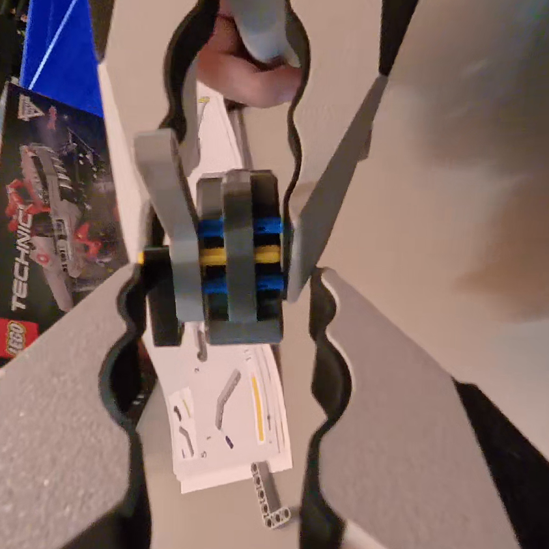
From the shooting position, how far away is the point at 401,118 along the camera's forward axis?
0.28 meters

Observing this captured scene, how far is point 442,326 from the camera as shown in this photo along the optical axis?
237 millimetres

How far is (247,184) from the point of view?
0.475ft

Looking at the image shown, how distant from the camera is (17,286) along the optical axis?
0.38 m

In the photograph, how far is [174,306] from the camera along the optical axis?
0.14m

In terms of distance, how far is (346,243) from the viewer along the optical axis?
294 millimetres

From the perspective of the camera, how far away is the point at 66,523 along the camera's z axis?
0.208 ft

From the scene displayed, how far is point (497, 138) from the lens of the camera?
9.40 inches

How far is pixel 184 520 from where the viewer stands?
358 millimetres
